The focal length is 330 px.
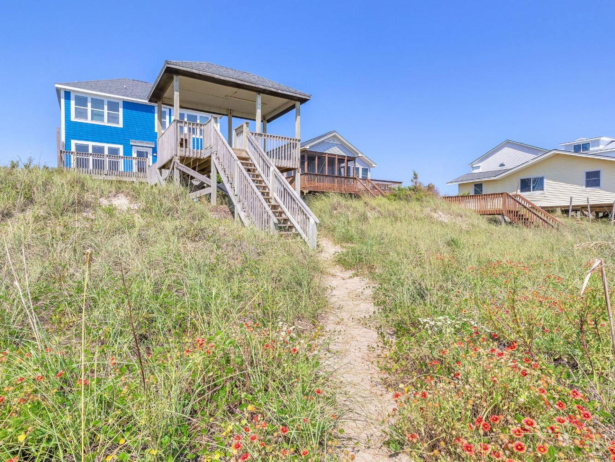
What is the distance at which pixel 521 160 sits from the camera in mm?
31571

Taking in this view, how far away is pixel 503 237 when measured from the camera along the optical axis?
1103 centimetres

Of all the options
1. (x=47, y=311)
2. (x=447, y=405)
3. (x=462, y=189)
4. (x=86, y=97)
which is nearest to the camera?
(x=447, y=405)

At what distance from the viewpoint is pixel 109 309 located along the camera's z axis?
3780mm

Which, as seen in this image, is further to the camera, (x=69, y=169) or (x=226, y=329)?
(x=69, y=169)

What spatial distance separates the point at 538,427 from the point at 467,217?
17.1 meters

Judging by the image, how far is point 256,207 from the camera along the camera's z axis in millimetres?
9349

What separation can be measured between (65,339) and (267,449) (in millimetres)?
2600

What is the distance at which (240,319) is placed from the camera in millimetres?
4219

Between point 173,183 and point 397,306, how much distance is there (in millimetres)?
9497

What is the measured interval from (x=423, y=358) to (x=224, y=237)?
5.31 meters

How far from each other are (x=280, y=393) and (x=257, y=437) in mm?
567

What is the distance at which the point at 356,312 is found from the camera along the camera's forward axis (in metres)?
5.41

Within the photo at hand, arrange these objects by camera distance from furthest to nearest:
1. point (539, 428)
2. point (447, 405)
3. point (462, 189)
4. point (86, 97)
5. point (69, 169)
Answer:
point (462, 189) → point (86, 97) → point (69, 169) → point (447, 405) → point (539, 428)

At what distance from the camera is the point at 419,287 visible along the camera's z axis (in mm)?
5544

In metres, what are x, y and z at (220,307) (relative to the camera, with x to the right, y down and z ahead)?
(-1.03, 0.90, 3.93)

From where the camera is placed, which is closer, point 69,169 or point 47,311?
point 47,311

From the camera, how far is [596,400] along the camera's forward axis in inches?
103

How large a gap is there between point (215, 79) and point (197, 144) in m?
2.41

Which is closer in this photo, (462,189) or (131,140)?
(131,140)

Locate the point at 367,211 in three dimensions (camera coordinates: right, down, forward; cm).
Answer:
(272, -89, 1533)

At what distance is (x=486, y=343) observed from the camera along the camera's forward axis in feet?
11.3

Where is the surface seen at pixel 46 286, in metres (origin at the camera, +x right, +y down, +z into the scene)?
(-3.56, 0.76, 4.49)
